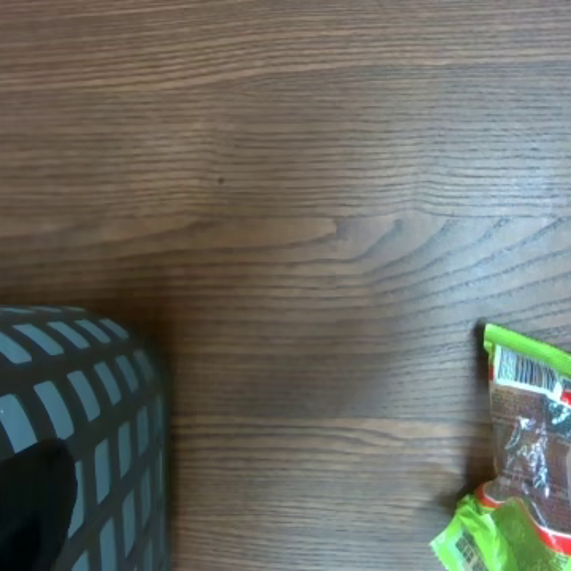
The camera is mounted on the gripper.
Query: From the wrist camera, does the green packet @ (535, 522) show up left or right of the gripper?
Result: Pretty sure it's right.
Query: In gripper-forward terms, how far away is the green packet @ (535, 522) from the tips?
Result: Looks like 0.115 metres.
